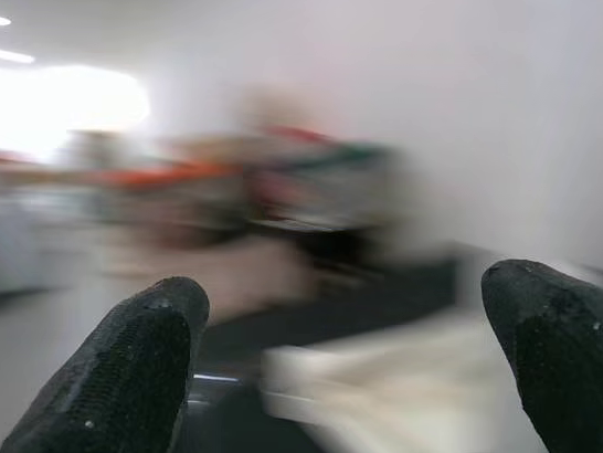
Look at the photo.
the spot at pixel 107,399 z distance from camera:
61 mm
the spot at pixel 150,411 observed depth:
69 mm
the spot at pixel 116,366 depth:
66 mm
